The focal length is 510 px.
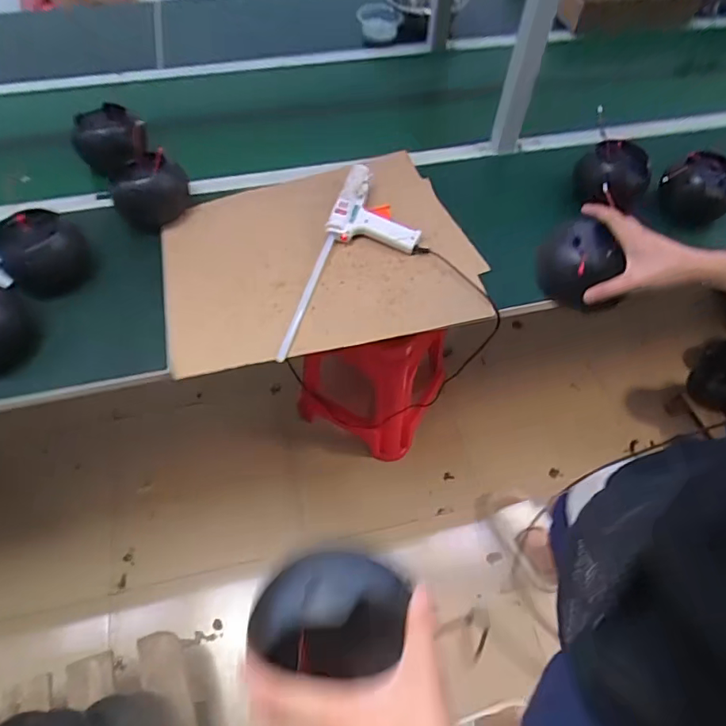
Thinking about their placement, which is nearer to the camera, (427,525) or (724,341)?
(427,525)

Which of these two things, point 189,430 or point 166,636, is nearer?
point 166,636

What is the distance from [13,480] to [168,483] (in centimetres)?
37.1

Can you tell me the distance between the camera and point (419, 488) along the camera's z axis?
1.437 m

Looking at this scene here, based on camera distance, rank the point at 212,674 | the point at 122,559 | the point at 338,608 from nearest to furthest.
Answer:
the point at 338,608
the point at 212,674
the point at 122,559

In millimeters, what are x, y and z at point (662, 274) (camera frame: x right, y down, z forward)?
(351, -104, 597)

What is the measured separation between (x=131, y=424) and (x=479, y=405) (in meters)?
1.022

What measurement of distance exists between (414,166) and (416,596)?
32.62 inches

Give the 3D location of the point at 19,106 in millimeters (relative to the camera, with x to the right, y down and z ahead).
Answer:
(-769, -574, 1139)

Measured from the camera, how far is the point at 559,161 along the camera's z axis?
3.368 ft

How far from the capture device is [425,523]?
136.3 centimetres

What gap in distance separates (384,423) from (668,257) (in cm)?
85.8

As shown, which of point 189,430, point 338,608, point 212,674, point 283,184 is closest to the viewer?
point 338,608

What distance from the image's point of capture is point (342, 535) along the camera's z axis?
4.359ft

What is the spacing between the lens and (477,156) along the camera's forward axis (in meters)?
1.040

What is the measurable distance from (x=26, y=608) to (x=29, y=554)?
121 millimetres

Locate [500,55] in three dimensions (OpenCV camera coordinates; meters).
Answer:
(0.348, -0.780, 1.289)

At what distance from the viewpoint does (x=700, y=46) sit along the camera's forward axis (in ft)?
4.386

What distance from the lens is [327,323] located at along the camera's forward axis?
0.798 metres

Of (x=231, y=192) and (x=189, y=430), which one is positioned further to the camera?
(x=189, y=430)

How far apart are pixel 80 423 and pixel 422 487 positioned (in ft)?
3.167

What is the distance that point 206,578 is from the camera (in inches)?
50.25

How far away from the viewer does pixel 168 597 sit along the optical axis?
1263mm
